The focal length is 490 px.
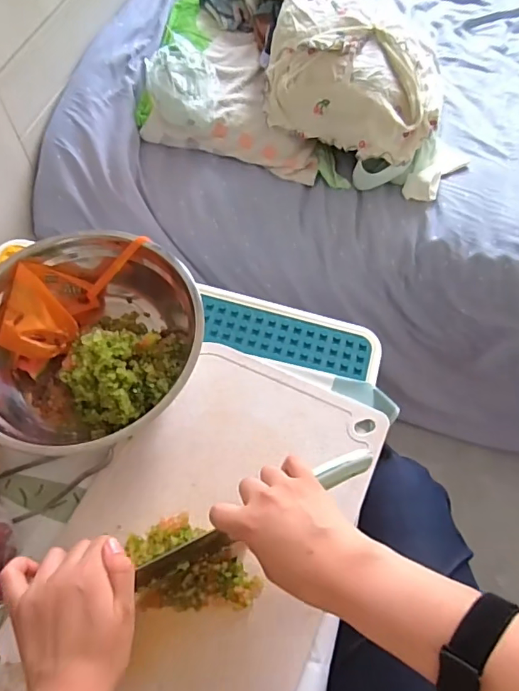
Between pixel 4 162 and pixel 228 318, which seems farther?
pixel 4 162

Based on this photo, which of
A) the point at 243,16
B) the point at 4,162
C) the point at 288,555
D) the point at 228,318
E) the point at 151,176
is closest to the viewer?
the point at 288,555

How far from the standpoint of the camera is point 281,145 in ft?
2.587

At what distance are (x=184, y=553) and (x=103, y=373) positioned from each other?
196 millimetres

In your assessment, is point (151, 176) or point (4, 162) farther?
point (151, 176)

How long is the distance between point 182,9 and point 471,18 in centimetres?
63.4

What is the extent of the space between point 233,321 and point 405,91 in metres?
0.462

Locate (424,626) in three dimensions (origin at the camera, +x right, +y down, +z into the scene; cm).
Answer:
(10.1, 17.1, 30.3)

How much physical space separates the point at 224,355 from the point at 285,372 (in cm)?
7.2

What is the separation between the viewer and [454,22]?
1.058 meters

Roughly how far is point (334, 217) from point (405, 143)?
15.4cm

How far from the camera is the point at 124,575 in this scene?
0.386m

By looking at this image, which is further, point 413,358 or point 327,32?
point 413,358

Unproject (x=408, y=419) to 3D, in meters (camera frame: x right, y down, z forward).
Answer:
(0.314, 0.154, 1.032)

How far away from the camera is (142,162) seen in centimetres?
79.3

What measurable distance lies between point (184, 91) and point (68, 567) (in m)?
0.687

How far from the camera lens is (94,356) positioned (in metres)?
0.515

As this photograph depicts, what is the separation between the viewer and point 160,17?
88.9cm

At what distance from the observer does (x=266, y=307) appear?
1.983 ft

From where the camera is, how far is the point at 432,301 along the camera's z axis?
82.4cm

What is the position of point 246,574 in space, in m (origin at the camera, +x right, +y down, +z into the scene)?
(-0.012, 0.212, 0.458)

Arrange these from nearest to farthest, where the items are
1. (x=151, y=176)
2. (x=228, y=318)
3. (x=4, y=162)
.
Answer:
(x=228, y=318) → (x=4, y=162) → (x=151, y=176)

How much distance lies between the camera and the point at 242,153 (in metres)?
0.803
